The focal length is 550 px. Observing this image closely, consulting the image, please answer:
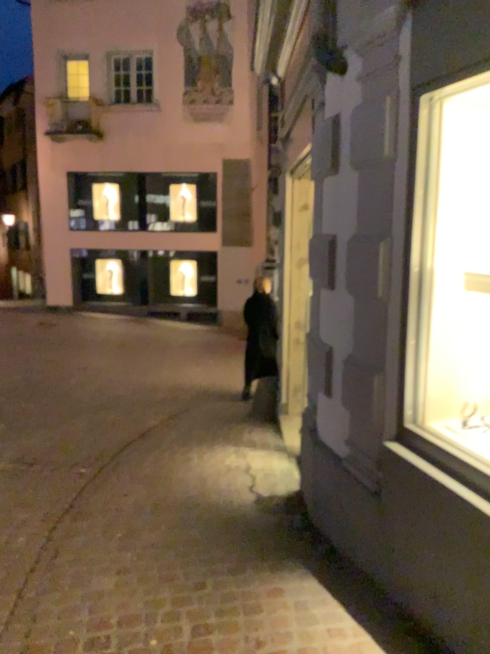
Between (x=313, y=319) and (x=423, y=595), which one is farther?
(x=313, y=319)

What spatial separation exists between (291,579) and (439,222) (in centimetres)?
163

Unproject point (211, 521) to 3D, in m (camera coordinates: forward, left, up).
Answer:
(3.04, 0.18, -1.12)

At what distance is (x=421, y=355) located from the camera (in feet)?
7.17

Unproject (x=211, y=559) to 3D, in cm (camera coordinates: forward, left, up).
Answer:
(258, 15, -113)

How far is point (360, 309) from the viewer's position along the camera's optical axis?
2.42 meters

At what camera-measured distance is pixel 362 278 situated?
2.37m

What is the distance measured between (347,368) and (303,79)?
6.49ft

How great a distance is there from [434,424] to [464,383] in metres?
0.21

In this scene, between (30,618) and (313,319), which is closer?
(30,618)

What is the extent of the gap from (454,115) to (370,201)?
45 cm

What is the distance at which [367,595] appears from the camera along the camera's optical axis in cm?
224

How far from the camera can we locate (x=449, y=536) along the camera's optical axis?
1818mm

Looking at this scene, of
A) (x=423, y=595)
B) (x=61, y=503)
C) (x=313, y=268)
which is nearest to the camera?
(x=423, y=595)

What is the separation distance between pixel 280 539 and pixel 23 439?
106 inches

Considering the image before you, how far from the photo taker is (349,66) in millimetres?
2406

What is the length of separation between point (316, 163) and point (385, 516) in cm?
163

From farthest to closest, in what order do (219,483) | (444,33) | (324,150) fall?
1. (219,483)
2. (324,150)
3. (444,33)

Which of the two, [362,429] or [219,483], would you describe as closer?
[362,429]

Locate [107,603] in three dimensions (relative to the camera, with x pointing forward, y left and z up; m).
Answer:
(2.25, 0.56, -1.16)

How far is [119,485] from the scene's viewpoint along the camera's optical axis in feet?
11.9

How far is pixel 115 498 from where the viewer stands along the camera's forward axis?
3391 millimetres

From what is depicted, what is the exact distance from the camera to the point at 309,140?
12.1 ft
